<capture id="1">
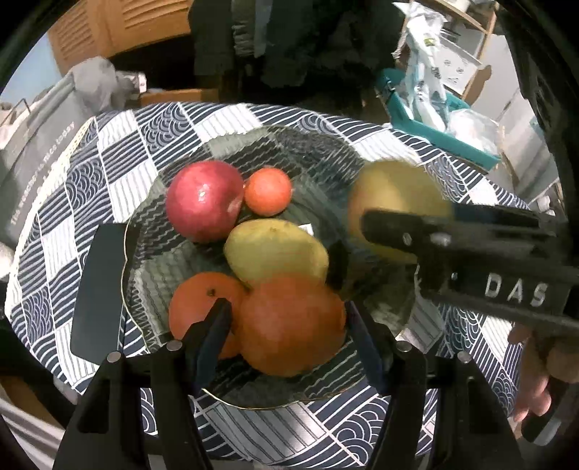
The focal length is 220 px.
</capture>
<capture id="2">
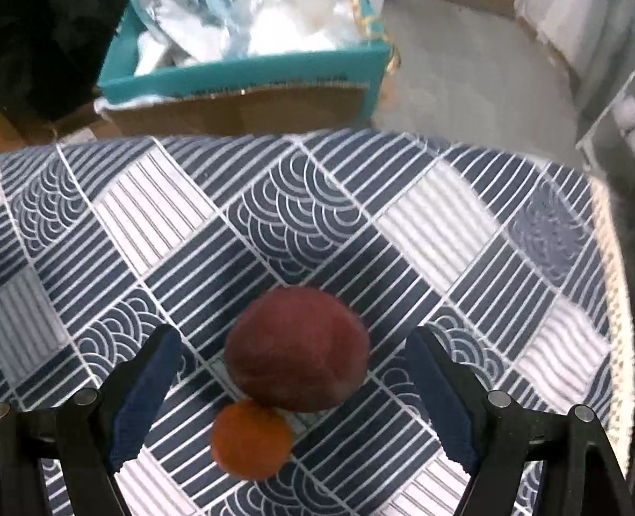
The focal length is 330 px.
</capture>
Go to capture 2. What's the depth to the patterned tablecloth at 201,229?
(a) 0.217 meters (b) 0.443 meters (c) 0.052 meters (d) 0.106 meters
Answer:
a
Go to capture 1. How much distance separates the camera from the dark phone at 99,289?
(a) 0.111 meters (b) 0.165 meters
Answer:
b
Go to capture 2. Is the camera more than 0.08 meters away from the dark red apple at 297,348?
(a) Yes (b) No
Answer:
a
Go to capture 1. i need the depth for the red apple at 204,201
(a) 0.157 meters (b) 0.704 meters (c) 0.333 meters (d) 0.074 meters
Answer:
a
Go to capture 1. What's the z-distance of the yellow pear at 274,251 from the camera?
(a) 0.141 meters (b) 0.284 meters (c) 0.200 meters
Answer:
a
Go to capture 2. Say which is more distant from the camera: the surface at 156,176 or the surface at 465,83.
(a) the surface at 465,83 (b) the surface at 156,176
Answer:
a
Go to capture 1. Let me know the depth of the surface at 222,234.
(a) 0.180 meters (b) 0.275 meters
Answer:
a
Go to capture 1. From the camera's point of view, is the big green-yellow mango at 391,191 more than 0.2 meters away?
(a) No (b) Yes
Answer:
a
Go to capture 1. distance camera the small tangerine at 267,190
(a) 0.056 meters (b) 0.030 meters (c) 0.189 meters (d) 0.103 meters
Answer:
c
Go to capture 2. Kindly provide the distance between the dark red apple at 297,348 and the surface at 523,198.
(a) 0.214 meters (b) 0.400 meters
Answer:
a
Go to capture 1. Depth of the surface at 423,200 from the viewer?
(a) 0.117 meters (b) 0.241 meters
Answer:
a
